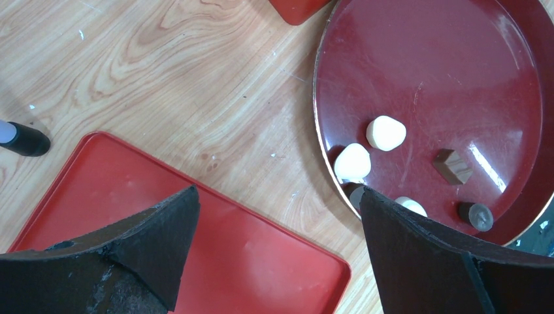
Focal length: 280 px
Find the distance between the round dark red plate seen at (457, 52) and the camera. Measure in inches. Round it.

Estimated at 12 inches.

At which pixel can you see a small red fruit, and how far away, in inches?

I don't see any small red fruit in this image.

